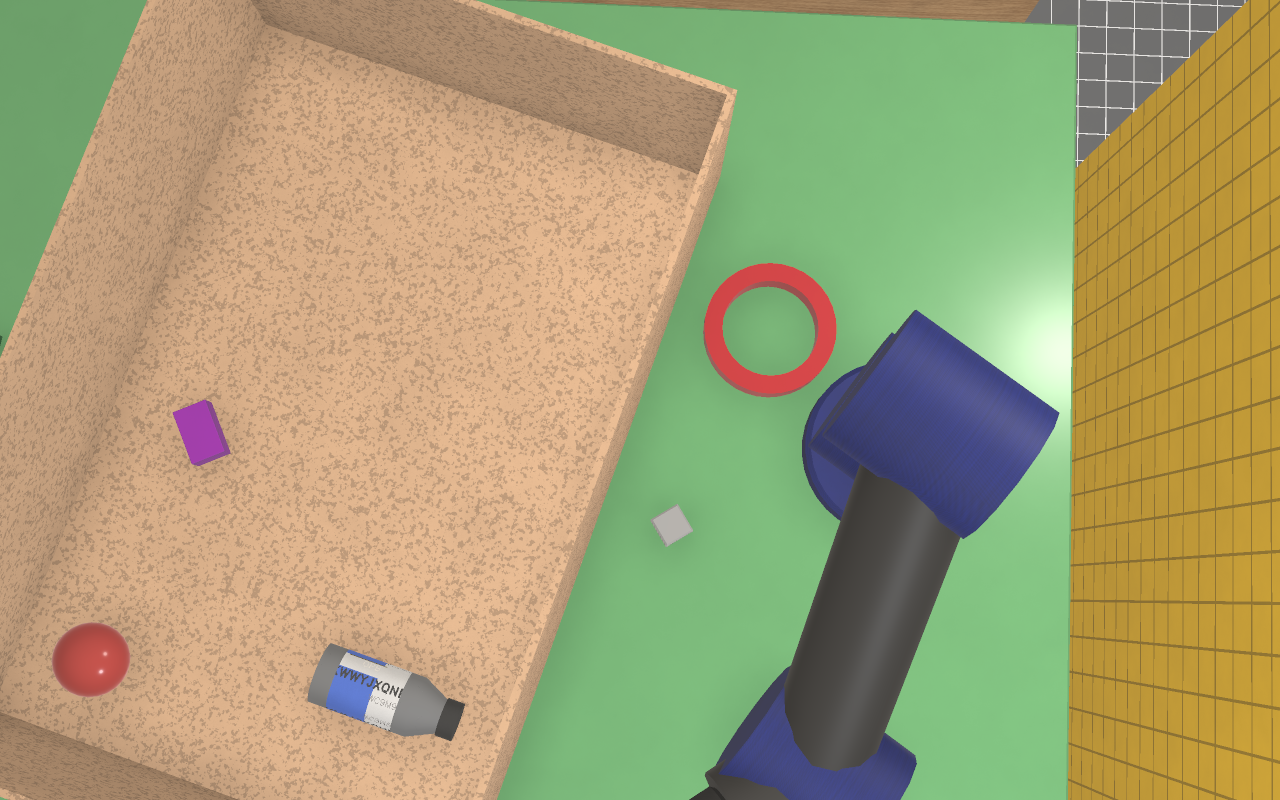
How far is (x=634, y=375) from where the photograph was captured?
3.403ft

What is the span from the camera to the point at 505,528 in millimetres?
1241

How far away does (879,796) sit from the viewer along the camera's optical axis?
1107mm

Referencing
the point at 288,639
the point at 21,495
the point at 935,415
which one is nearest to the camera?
the point at 935,415

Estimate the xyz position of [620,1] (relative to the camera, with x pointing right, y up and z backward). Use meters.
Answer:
(-0.019, 0.388, -1.526)

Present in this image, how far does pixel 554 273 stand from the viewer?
4.155 ft

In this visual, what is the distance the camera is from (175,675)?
4.024ft

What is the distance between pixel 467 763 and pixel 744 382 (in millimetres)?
367

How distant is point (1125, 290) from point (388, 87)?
2.455 ft

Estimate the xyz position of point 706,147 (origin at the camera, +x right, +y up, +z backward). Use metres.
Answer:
(0.051, 0.193, -1.196)

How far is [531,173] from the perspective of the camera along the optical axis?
127.7cm

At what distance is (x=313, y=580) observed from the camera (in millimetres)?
1236

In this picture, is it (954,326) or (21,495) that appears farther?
(954,326)

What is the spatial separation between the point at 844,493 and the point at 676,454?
138mm

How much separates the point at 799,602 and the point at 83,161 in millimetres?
622

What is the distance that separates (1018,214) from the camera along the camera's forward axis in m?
1.276

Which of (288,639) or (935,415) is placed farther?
(288,639)
